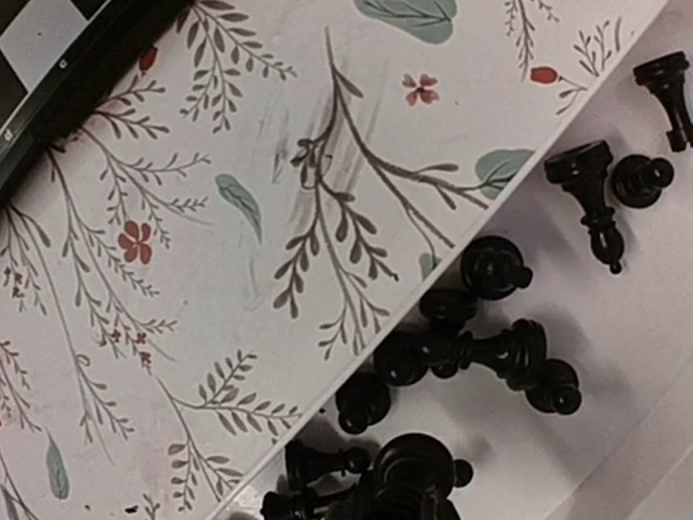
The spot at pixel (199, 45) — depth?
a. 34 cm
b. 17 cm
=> b.
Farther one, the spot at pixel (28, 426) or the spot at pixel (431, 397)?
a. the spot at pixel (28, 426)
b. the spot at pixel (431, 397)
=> a.
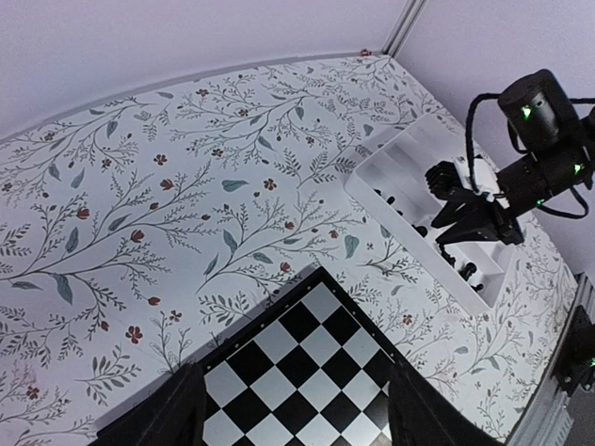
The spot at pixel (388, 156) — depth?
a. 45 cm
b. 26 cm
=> a.
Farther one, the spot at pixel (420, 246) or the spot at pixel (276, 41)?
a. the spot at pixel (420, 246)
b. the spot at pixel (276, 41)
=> b.
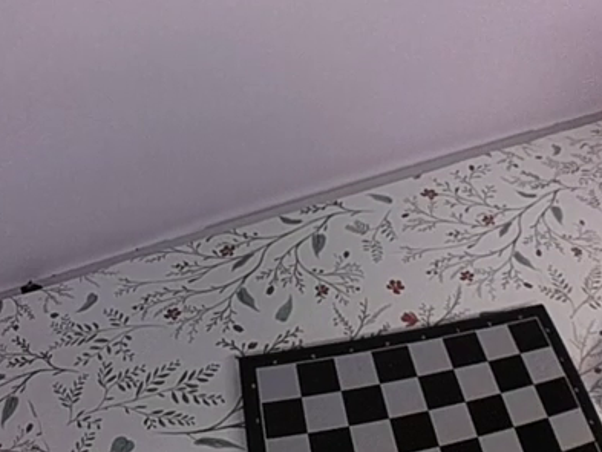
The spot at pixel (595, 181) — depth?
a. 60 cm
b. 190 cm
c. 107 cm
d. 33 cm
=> a.
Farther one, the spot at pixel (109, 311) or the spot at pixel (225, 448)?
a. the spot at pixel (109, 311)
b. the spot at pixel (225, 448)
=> a.
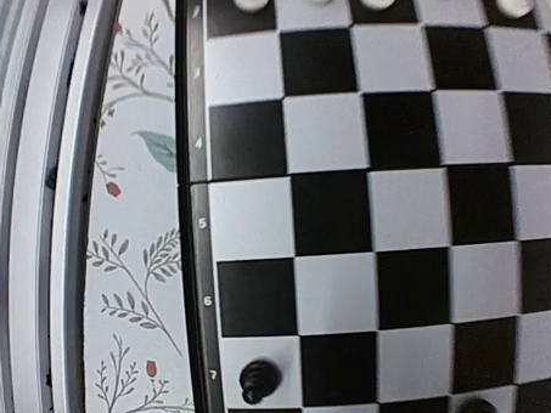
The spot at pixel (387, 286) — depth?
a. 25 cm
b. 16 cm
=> b.
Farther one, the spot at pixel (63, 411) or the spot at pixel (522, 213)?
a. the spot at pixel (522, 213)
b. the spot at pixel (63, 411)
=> b.
